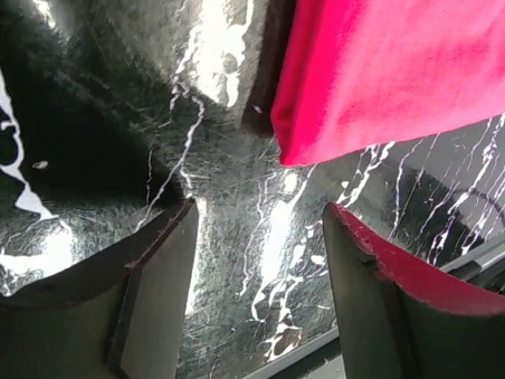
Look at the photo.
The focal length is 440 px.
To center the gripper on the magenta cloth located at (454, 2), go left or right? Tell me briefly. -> Measured against the claw, the magenta cloth located at (454, 2) lies right.
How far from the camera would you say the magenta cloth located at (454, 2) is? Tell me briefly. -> The depth of the magenta cloth located at (454, 2) is 162 mm.
